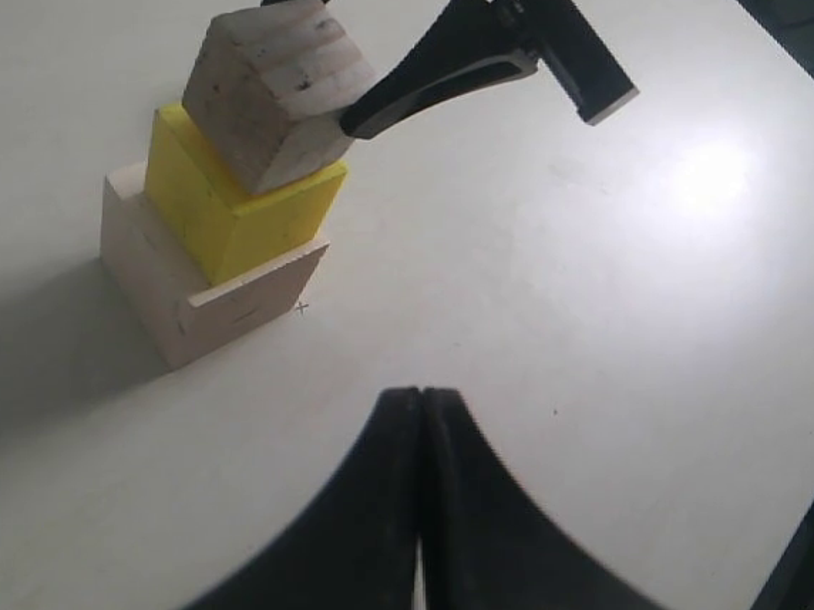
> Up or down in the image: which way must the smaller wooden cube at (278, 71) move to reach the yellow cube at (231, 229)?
down
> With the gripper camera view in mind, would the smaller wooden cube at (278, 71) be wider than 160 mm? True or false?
false
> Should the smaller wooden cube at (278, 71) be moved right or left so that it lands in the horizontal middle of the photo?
right
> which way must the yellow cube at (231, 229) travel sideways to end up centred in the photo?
right
